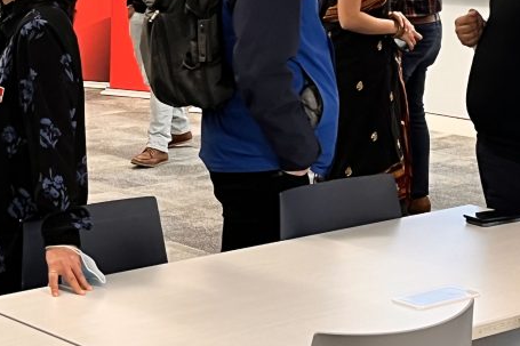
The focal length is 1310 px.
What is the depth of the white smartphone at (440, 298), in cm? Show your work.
Opposite edges: (401, 305), (473, 290)
Physical size across the line of sight ≈ 15.5 cm
Size in pixels = √((473 - 401)² + (305 - 290)²) = 74 px
Depth = focal length · physical size / size in pixels = 1310 · 15.5 / 74 = 274.4 cm
